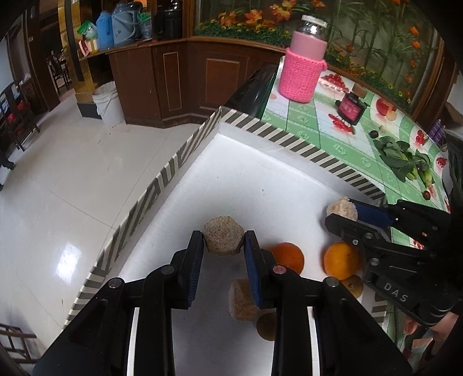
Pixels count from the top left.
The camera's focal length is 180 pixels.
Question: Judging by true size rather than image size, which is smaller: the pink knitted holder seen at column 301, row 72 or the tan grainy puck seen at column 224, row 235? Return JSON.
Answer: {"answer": "tan grainy puck"}

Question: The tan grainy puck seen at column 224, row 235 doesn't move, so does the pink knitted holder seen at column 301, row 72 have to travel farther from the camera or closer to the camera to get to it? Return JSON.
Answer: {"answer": "closer"}

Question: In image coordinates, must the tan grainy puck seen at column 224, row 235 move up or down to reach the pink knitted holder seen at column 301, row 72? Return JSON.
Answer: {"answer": "up"}

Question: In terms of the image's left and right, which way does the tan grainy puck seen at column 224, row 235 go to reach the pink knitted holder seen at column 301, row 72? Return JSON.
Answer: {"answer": "right"}

